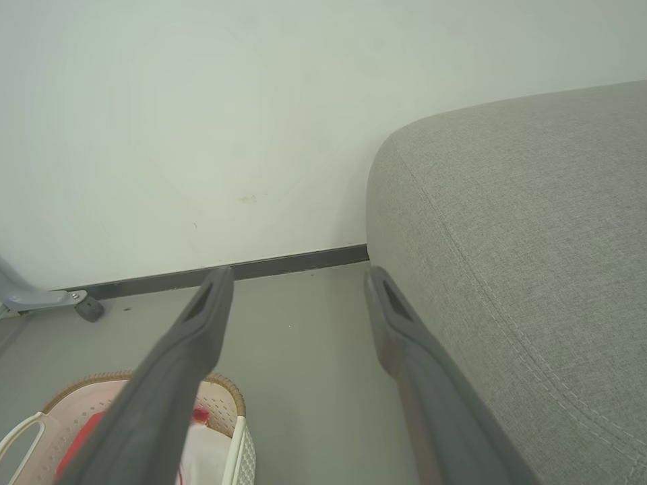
The basket near (81,404) — depth? (Unit: cm) Just the number.
Answer: 41.6
